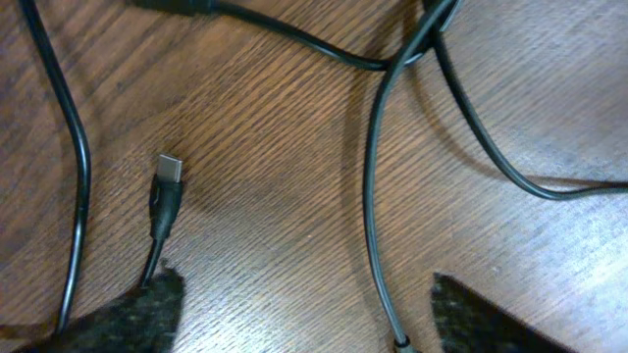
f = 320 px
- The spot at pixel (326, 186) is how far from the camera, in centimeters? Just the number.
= 11.3
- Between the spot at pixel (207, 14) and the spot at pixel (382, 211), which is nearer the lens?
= spot at pixel (207, 14)
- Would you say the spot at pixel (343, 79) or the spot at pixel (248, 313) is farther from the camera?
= spot at pixel (248, 313)
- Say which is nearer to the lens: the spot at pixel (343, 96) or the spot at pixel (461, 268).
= spot at pixel (343, 96)
